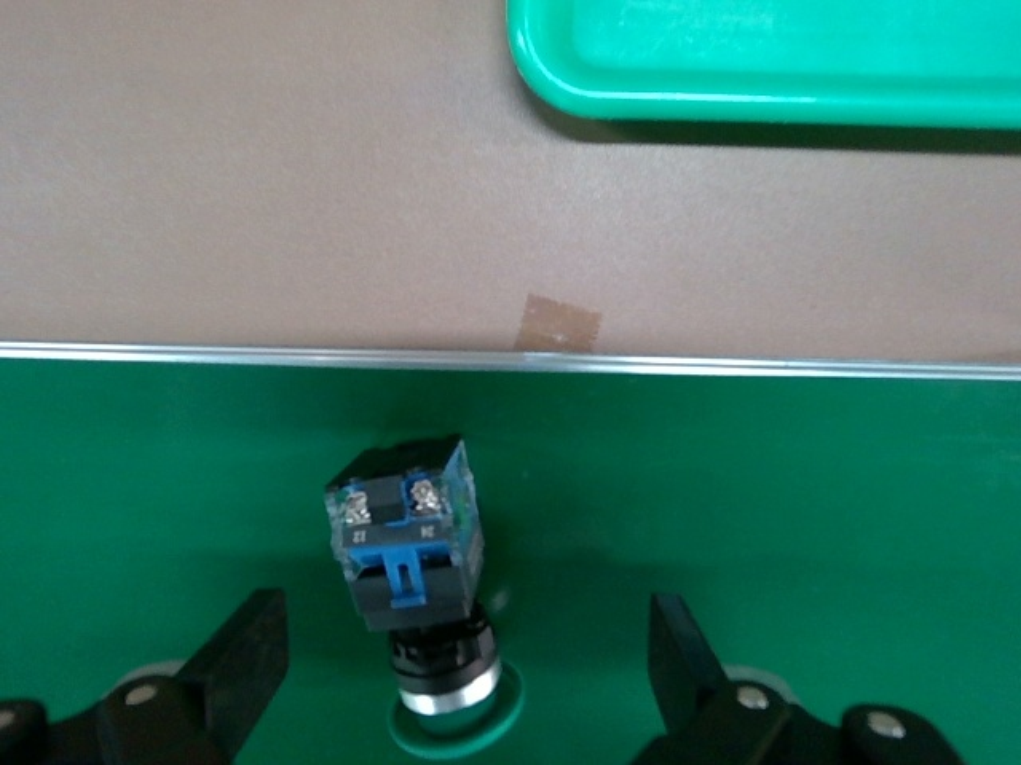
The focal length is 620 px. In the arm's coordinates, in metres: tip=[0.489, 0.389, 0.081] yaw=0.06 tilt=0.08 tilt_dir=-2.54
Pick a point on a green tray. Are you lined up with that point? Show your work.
Green tray: pixel (846, 62)
Spot straight below the gripper: (473, 609)
Offset right in the image ≈ 0.124 m
Offset up in the image ≈ 0.161 m
Image right, in the arm's axes = (cos(yaw), sin(yaw)) = (cos(0.06), sin(0.06)) = (0.998, 0.060)
Image up, in the arm's axes = (-sin(yaw), cos(yaw)) = (-0.060, 0.998)
Move = offset right × image right + offset up × image up = 0.124 × (0.998, 0.060) + 0.161 × (-0.060, 0.998) = (0.114, 0.168) m
Goal = tip + move = (0.489, 0.389) + (0.114, 0.168) = (0.603, 0.557) m
Distance to move = √(0.114² + 0.168²) = 0.203 m
Lined up (within 0.02 m)? 0.203 ≥ 0.02, so no
